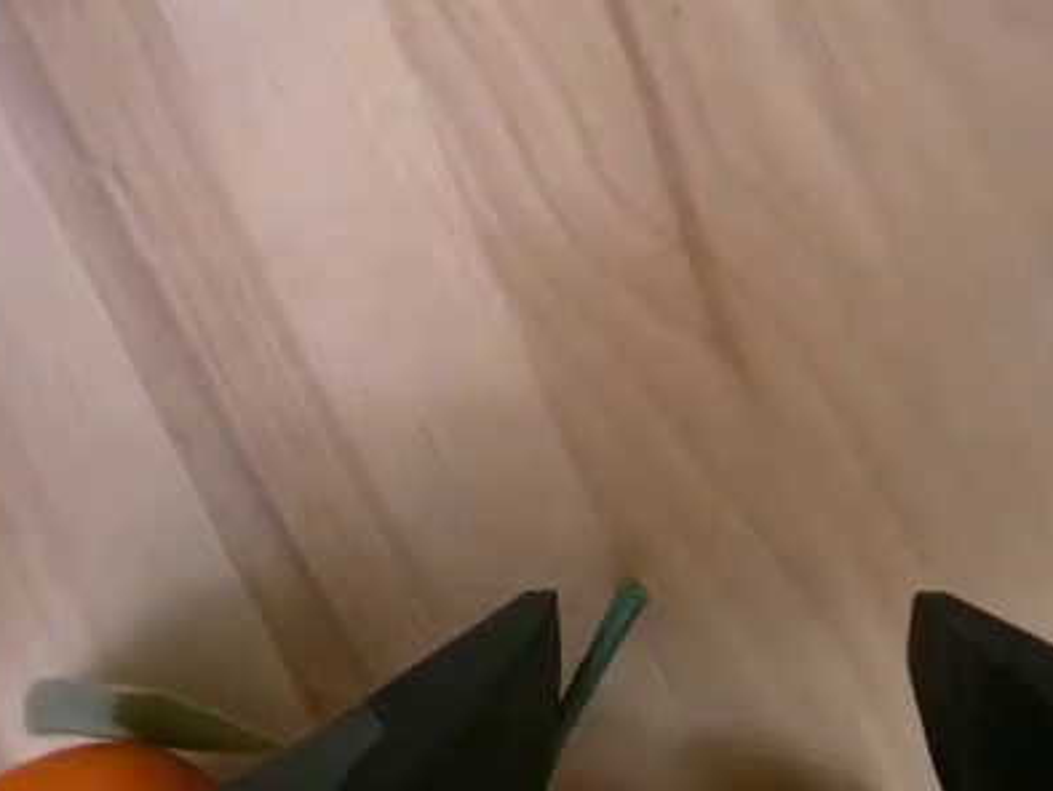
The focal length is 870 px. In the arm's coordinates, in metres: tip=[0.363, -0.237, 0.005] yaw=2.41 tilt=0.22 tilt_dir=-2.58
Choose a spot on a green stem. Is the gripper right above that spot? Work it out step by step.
Green stem: pixel (586, 666)
Spot straight below the gripper: (727, 627)
Error right in the picture ≈ -0.019 m
Error up in the picture ≈ -0.005 m
Picture right, in the arm's axes = (cos(yaw), sin(yaw)) = (cos(2.41), sin(2.41)) = (-0.744, 0.668)
Picture up, in the arm's axes = (-sin(yaw), cos(yaw)) = (-0.668, -0.744)
Move = error right × picture right + error up × picture up = -0.019 × (-0.744, 0.668) + (-0.005) × (-0.668, -0.744) = (0.017, -0.009) m
Goal = tip + move = (0.363, -0.237) + (0.017, -0.009) = (0.380, -0.246) m
Length of the move = √(0.017² + (-0.009)²) = 0.019 m
Lined up (within 0.02 m)? 0.019 < 0.02, so yes
